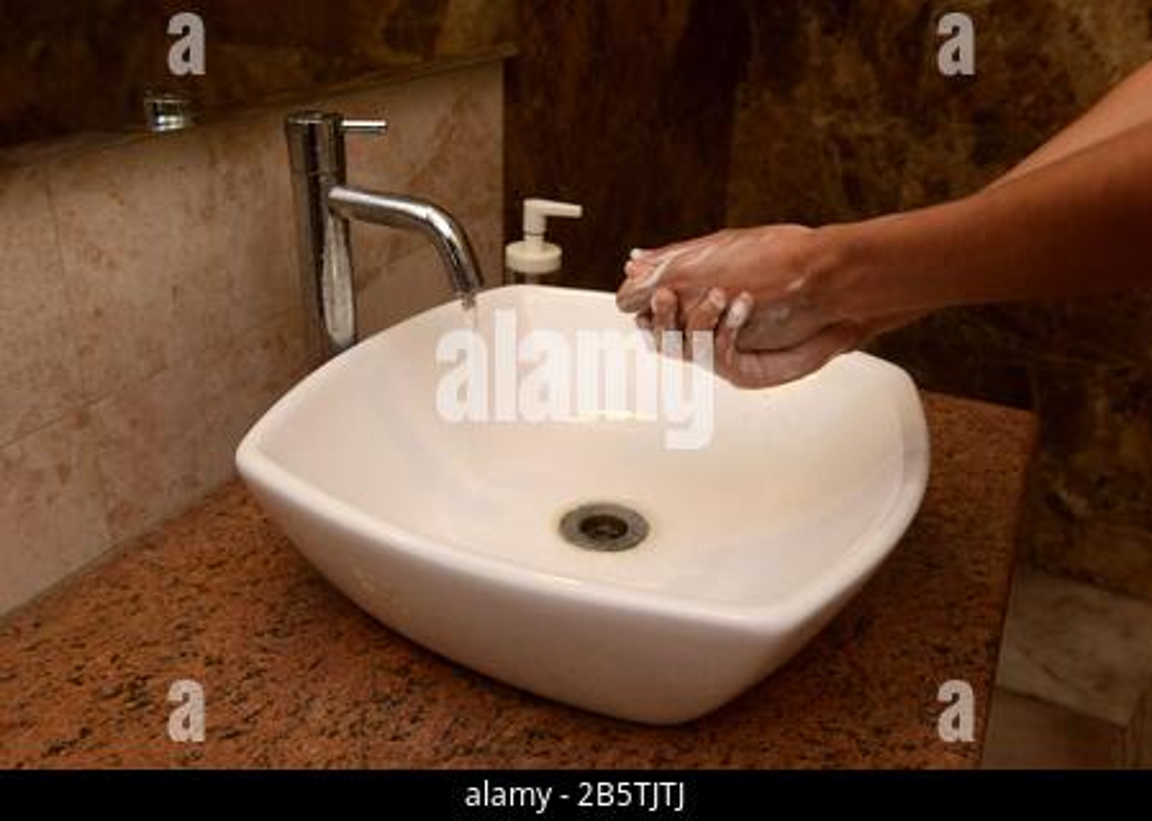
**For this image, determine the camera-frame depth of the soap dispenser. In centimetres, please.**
110.1 centimetres.

